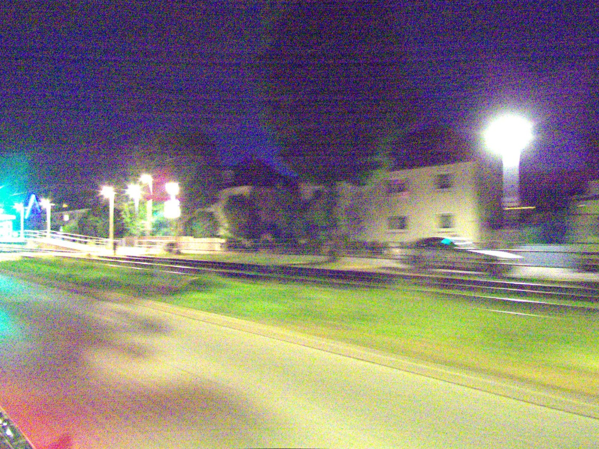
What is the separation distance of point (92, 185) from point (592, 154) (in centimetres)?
3469

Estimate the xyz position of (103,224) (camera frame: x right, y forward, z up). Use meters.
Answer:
(-24.18, 45.19, 0.00)

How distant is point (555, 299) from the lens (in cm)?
823

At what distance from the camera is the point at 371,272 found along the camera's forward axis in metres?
13.5

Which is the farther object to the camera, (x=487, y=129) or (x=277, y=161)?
(x=277, y=161)

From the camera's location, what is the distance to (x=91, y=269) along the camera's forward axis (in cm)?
1327

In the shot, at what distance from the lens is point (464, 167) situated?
27148 mm

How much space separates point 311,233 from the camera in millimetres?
26461

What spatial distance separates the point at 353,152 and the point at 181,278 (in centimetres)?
1069

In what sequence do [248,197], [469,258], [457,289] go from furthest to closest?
1. [248,197]
2. [469,258]
3. [457,289]

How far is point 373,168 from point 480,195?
49.4ft

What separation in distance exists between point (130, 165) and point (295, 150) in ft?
74.0

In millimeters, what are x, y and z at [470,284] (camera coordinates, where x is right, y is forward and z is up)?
(5081, 11368, -1733)

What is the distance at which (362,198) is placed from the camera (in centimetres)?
3198

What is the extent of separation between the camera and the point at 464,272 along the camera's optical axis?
43.9 ft

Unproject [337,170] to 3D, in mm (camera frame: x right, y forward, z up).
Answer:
(1761, 17500, 2462)

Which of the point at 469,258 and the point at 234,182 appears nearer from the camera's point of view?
the point at 469,258

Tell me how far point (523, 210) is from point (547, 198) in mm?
3813

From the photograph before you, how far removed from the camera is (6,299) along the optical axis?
26.1 feet

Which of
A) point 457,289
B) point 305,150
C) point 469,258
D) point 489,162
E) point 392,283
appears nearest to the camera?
point 457,289

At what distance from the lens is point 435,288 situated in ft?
32.6

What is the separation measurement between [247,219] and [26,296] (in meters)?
24.5

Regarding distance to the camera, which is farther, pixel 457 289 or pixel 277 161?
pixel 277 161
